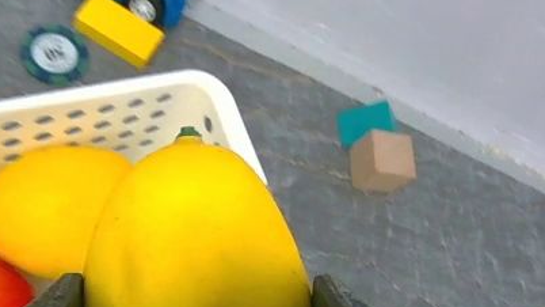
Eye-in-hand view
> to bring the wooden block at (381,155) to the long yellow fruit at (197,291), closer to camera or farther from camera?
closer
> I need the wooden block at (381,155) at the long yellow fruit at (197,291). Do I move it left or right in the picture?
left
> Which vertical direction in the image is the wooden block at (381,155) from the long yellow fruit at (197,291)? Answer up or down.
up
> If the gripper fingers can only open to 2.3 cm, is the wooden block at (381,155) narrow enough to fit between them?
No.
